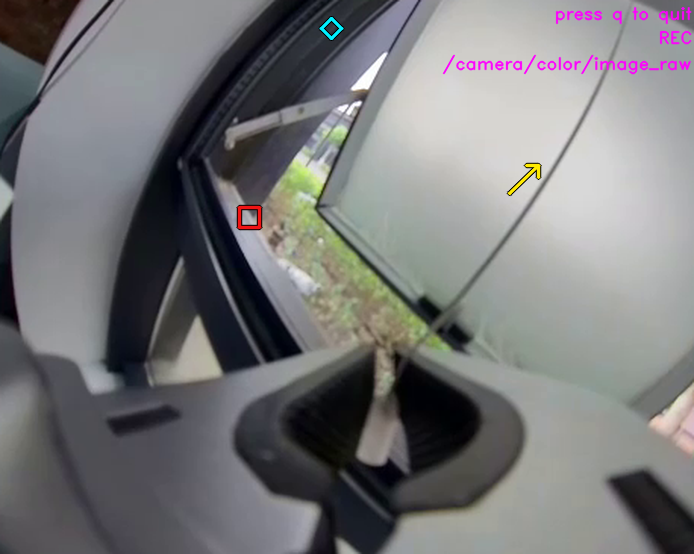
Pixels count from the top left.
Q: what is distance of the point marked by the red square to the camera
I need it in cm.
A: 38.6
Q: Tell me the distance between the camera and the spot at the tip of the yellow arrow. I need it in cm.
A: 24.7
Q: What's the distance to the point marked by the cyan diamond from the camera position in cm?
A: 25.5
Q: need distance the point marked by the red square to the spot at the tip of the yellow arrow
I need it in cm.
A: 49.1
